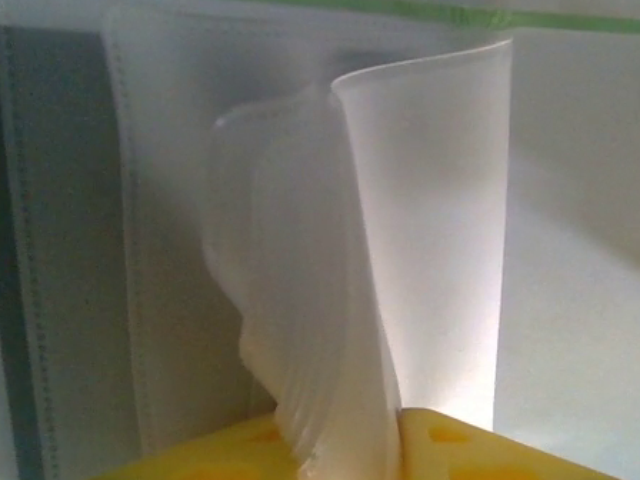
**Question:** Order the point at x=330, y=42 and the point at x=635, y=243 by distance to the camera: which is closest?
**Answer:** point at x=330, y=42

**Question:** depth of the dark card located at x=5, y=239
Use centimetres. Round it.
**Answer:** 7

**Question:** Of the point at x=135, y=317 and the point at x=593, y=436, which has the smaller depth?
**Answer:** point at x=135, y=317

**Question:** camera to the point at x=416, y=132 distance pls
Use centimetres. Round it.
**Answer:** 9

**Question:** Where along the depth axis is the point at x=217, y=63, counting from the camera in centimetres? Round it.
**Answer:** 8

